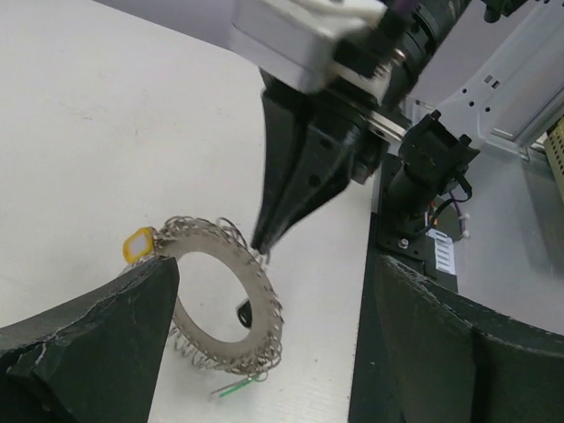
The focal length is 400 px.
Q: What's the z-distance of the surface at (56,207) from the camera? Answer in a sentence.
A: The surface at (56,207) sits about 441 mm away.
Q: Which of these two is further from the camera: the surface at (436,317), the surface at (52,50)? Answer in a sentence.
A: The surface at (52,50) is further away.
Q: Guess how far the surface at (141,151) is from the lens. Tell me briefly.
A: 522 mm.
